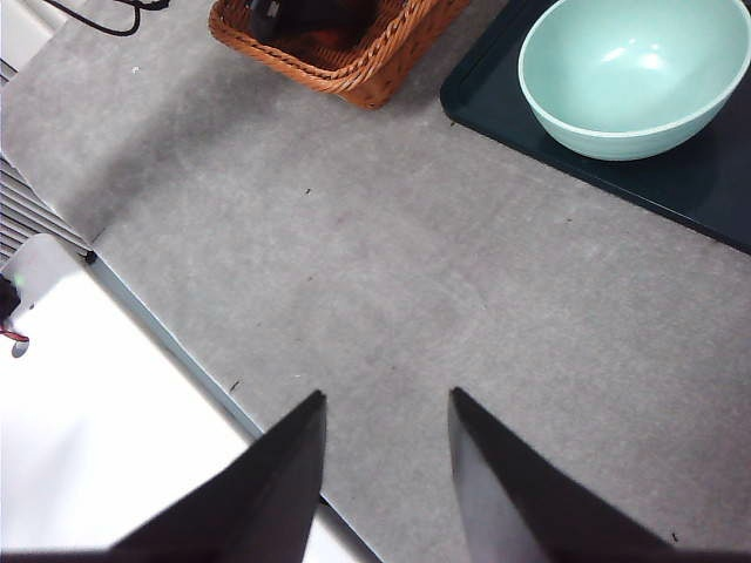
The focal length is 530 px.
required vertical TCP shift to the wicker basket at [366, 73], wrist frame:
7.3 cm up
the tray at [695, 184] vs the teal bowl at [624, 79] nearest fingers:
the tray
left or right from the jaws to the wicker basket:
left
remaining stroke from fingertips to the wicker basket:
28.2 cm
